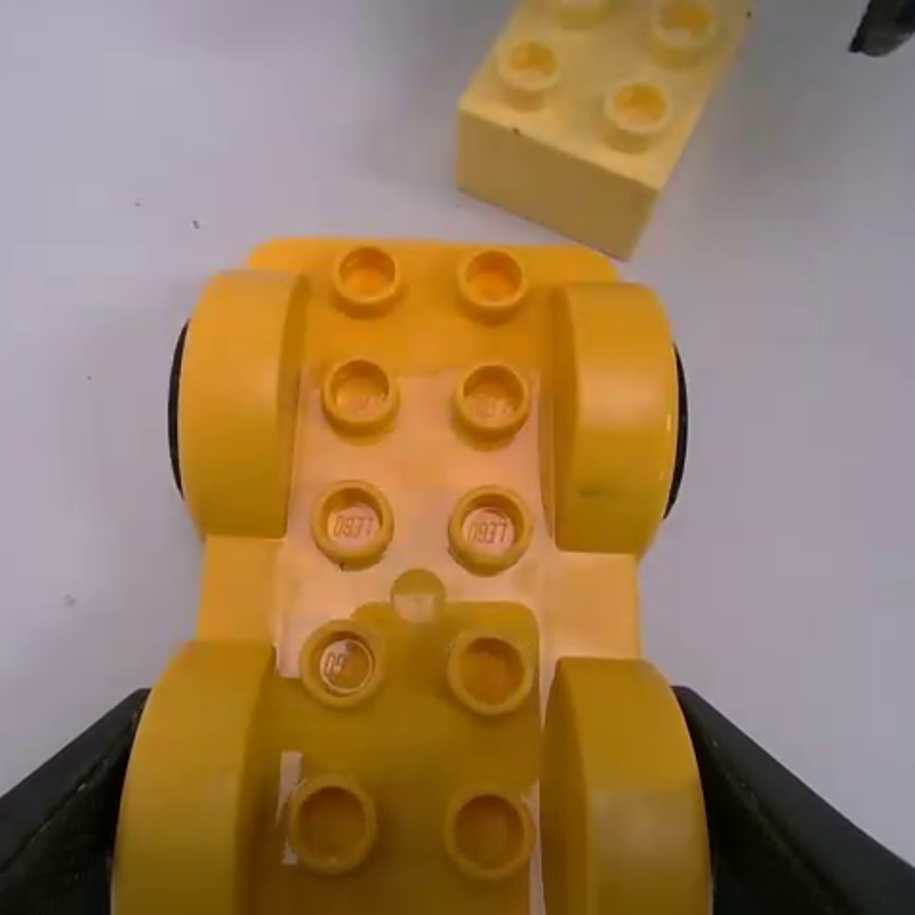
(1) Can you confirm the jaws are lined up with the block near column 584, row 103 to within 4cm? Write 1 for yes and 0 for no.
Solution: 0
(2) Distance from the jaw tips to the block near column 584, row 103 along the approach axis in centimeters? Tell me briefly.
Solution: 5.0cm.
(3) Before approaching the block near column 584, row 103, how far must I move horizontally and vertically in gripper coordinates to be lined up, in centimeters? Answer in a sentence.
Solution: It's 2.7cm to the right and 7.2cm up.
